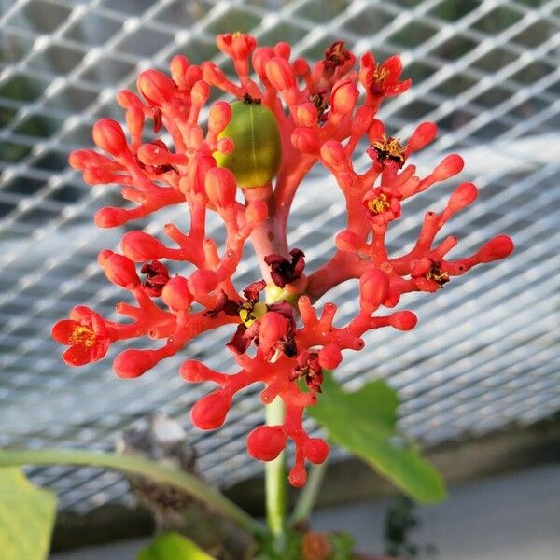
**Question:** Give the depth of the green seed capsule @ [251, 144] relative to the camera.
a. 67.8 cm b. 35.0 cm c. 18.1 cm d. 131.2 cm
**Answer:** c.

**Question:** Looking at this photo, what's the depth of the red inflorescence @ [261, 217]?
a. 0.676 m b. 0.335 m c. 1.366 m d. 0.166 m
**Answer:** d.

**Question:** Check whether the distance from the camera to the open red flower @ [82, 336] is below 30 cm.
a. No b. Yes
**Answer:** b.

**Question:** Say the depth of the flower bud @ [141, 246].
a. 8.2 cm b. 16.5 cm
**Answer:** b.

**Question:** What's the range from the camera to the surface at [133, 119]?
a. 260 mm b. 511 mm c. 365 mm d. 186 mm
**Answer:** d.

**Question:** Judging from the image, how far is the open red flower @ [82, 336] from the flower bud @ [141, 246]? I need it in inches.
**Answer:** 0.6 in

